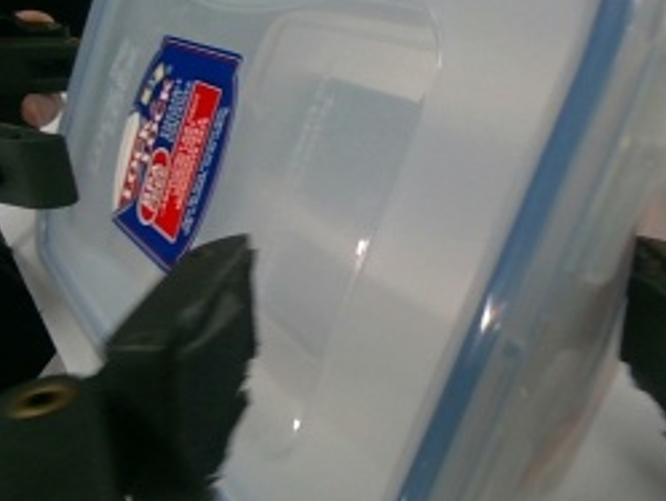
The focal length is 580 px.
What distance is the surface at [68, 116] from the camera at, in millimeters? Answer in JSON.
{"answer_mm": 221}
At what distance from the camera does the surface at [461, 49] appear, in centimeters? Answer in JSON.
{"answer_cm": 9.4}
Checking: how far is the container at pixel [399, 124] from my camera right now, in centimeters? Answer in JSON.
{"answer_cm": 10.4}
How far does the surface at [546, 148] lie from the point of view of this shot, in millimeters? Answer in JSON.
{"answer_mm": 76}
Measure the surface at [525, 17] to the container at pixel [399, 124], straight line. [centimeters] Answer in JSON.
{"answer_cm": 2.8}
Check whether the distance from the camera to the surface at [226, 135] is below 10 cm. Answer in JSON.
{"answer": false}
